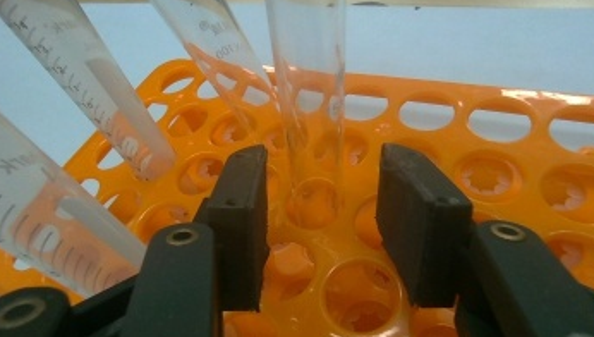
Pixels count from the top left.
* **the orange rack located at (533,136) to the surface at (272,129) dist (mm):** 82
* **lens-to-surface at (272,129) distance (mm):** 133
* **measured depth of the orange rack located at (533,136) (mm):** 111
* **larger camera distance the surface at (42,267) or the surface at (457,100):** surface at (457,100)
